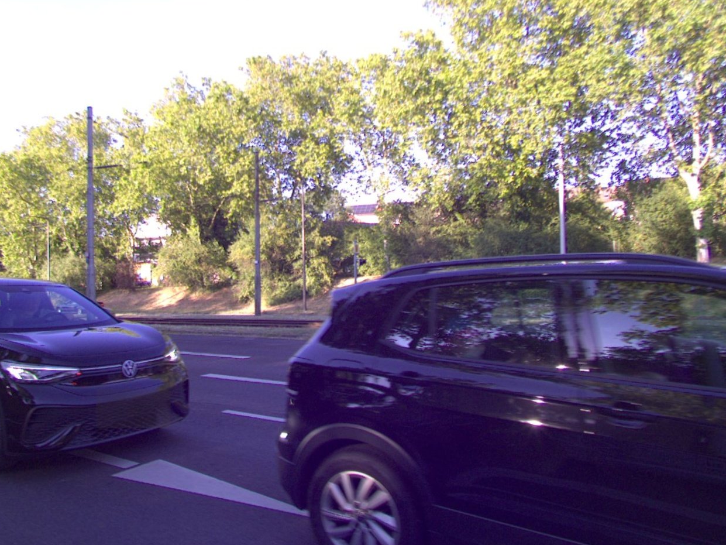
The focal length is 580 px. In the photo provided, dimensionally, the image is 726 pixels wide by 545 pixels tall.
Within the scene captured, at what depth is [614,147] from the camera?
4185 cm

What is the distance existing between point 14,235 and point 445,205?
53.7 m

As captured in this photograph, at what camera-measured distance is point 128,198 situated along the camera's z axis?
47140 millimetres

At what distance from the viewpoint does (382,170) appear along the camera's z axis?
46.7 meters

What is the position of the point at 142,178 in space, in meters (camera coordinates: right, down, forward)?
(-17.86, -7.39, 45.67)

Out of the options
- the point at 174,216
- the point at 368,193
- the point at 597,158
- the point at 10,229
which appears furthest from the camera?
the point at 10,229

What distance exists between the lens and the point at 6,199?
66.8 meters

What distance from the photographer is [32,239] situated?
2694 inches

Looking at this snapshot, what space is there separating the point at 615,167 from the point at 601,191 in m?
1.77

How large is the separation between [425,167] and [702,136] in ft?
55.0

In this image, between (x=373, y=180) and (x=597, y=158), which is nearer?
(x=597, y=158)

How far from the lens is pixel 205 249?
205 ft

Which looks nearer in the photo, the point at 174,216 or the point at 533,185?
the point at 533,185

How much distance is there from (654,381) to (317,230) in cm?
5152

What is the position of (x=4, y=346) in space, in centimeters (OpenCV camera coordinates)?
(-312, 62, 477)

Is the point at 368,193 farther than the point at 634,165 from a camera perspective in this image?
Yes

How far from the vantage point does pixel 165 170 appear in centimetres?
4677

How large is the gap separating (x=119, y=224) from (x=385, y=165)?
28.4 m

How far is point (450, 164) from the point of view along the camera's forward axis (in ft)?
135

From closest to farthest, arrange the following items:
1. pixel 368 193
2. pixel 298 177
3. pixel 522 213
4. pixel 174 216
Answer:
1. pixel 522 213
2. pixel 368 193
3. pixel 298 177
4. pixel 174 216

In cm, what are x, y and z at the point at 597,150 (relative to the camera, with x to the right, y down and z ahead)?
(1388, -707, 3676)

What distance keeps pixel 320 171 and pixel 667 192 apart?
23.0 meters

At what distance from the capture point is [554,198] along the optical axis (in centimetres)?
4463
